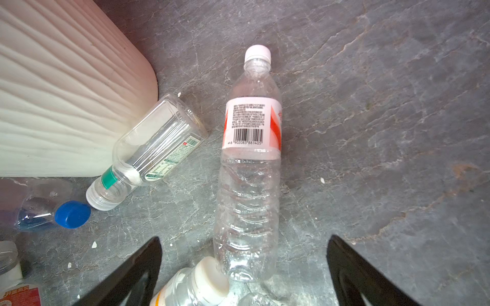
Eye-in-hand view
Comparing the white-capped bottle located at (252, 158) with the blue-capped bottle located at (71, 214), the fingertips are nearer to the white-capped bottle.
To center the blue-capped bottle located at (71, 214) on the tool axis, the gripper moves 21.4 cm to the left and 8.1 cm down.
